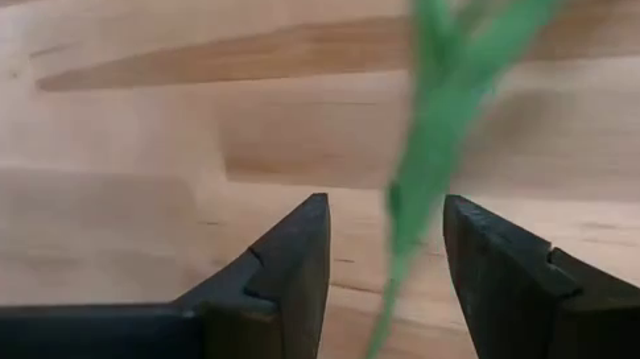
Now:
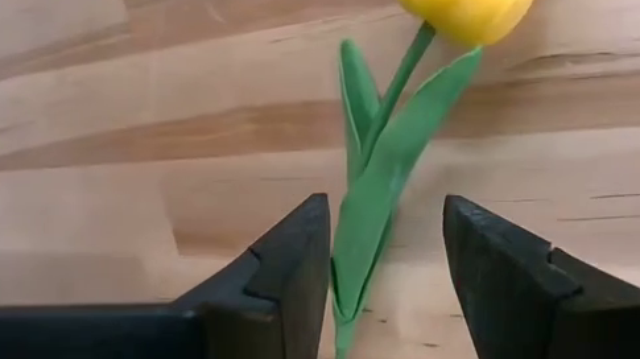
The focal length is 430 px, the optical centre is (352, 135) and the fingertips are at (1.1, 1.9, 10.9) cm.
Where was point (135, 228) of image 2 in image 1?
[185, 153]
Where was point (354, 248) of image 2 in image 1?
[417, 181]
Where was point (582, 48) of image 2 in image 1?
out of view
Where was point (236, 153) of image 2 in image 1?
[294, 75]
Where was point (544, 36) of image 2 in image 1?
out of view
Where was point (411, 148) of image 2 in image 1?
[485, 72]
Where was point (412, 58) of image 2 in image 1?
out of view
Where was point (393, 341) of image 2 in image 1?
[444, 275]
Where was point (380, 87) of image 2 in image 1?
[460, 1]
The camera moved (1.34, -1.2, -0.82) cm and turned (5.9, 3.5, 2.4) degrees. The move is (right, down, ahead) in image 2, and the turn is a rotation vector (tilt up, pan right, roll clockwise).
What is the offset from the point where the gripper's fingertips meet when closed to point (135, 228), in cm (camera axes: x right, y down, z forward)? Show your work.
Match in image 1: (185, 153)
Lens distortion: small, but there's too little parallax to triangulate reliably
Depth by eye ≈ 19.8 cm
Right of the camera ≈ -10.1 cm
Down from the camera ≈ 4.4 cm
From the fingertips = (right, down, depth) - fingertips = (-10.1, 4.4, 19.8) - (1.1, 1.9, 10.9) = (-11.2, 2.5, 8.9) cm
If I closed now, would that point be between the fingertips? no
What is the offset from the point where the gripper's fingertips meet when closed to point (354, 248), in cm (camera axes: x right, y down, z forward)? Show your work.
Match in image 1: (417, 181)
Lens distortion: small
With the camera's turn undone = (417, 181) rotated by (-5.9, -3.5, -2.4) degrees = (394, 224)
Shift in x = 394 - 354 = 40 px
Pixels from centre = 394 - 352 = 42 px
Depth = (focal length · move right - pixels from centre · move ahead) / shift = (430 · 1.34 - 42 · (-0.82)) / 40 = (576.2 - (-34.44)) / 40 = 610.64 / 40 = 15.3 cm
Right of the camera = (x - centre x) · depth / focal length = (354 - 352) · 15.3 / 430 = 0.1 cm
Down from the camera = (y - centre y) · depth / focal length = (248 - 135) · 15.3 / 430 = 4.0 cm
From the fingertips = (right, down, depth) - fingertips = (0.1, 4.0, 15.3) - (1.1, 1.9, 10.9) = (-1.0, 2.1, 4.4) cm
If I closed now, would that point be between the fingertips? no
